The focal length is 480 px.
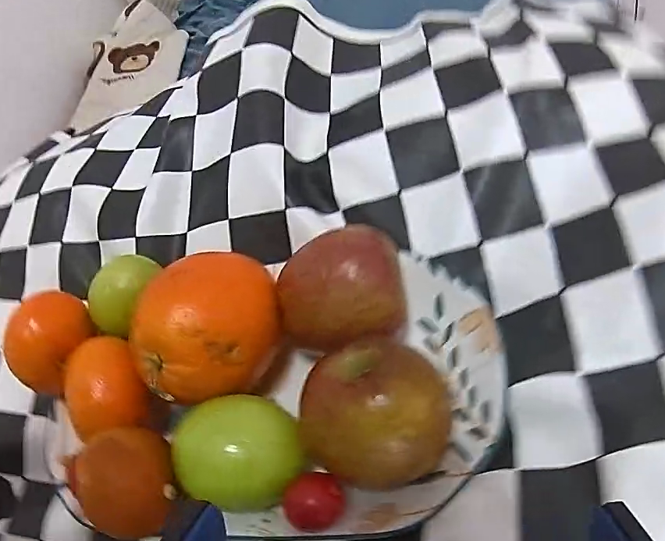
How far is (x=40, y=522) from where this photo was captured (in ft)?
0.706

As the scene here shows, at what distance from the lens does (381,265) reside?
0.683 ft

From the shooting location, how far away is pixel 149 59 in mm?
1193

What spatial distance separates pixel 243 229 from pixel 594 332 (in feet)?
0.633

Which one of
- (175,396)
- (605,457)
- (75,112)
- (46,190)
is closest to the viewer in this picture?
(605,457)

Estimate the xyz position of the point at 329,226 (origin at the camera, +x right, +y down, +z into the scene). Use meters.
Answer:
(-0.002, -0.025, 0.272)

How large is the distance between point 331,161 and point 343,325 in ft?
0.396

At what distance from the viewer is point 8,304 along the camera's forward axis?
29.8cm

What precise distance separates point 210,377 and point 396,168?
0.151 meters

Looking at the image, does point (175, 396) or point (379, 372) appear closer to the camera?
point (379, 372)

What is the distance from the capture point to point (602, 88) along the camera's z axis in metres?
0.230

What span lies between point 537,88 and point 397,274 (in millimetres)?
140

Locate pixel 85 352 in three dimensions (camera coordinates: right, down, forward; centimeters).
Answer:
(-12.9, 3.5, 22.3)

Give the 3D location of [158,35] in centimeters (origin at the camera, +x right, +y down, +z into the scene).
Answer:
(-53.0, -71.5, 124.8)

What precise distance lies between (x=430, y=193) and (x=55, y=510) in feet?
0.907

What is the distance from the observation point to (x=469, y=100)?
0.853 feet

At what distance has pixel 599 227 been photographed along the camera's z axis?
0.206 meters

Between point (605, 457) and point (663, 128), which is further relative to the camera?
point (663, 128)

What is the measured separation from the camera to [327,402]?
175 millimetres

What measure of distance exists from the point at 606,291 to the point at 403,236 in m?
0.110

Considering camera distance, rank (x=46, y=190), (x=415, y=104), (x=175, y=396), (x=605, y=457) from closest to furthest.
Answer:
(x=605, y=457)
(x=175, y=396)
(x=415, y=104)
(x=46, y=190)

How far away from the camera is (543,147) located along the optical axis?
0.234m

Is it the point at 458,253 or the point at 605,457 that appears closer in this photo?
the point at 605,457
